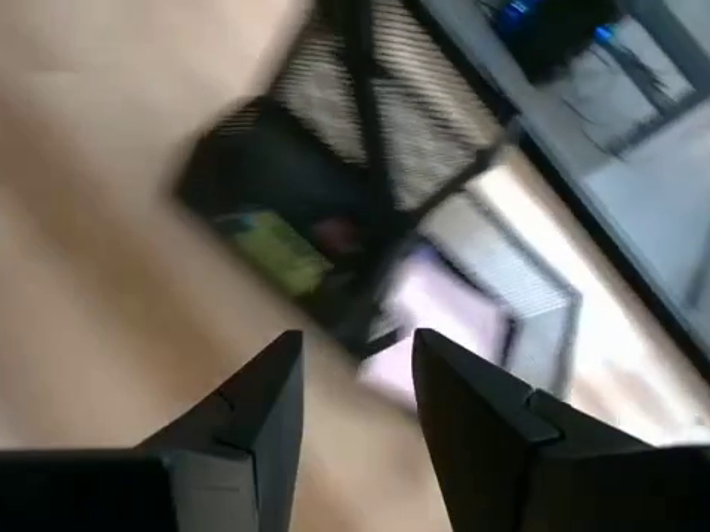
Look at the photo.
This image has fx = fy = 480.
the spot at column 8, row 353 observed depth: 16 cm.
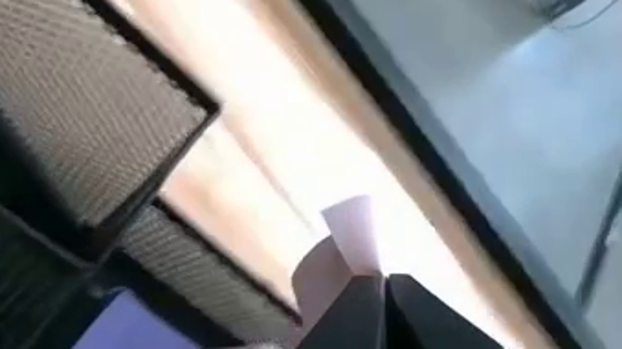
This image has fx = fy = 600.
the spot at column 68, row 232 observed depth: 20 cm.
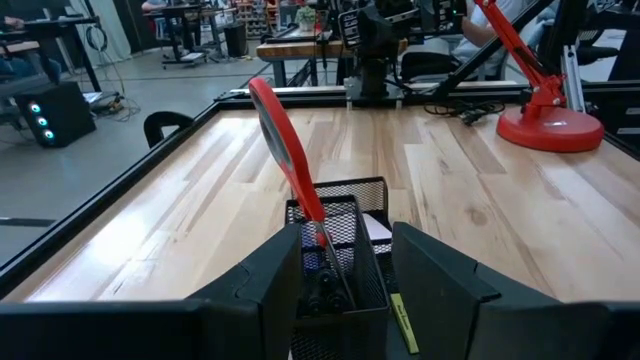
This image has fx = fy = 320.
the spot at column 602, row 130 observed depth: 49 cm.
